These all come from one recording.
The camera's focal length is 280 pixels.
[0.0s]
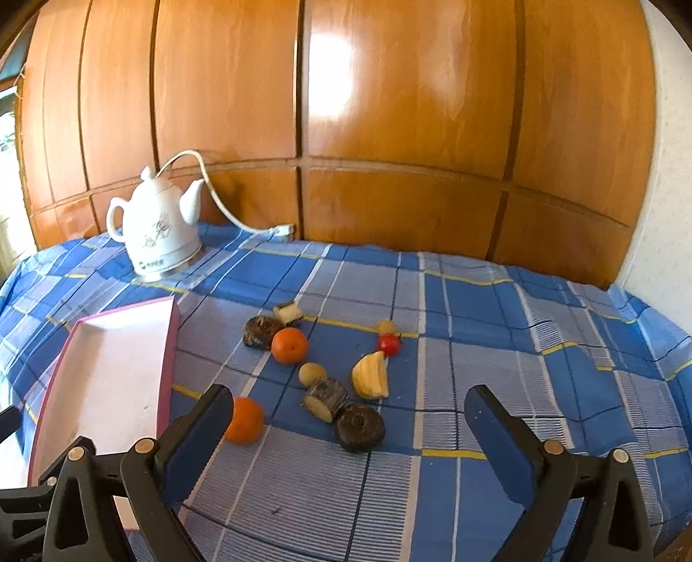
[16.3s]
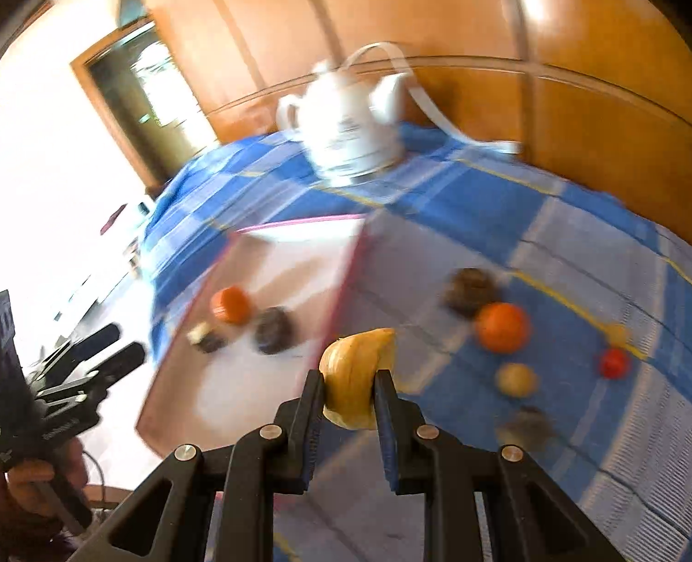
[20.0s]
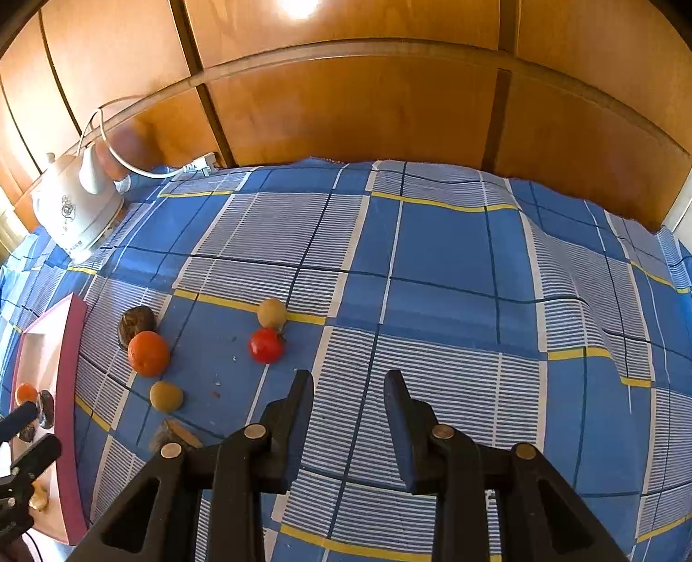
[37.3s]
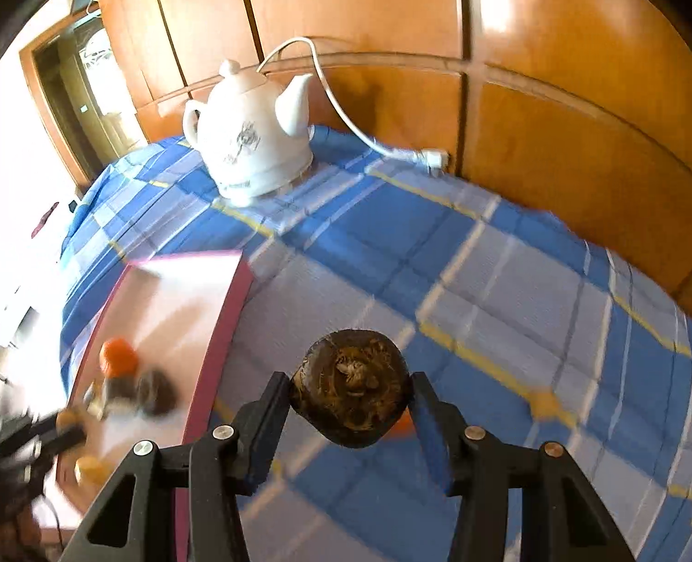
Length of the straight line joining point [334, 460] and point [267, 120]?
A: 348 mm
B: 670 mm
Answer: A
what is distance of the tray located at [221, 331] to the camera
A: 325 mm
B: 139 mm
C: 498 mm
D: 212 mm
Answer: D
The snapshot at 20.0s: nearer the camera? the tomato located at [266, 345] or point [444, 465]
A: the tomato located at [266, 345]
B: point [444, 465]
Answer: B
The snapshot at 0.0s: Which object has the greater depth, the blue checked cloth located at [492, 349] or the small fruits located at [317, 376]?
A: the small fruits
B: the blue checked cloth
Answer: B
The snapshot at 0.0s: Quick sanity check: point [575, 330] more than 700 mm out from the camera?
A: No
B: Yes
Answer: A
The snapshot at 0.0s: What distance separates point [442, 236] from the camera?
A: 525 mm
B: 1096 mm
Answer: A
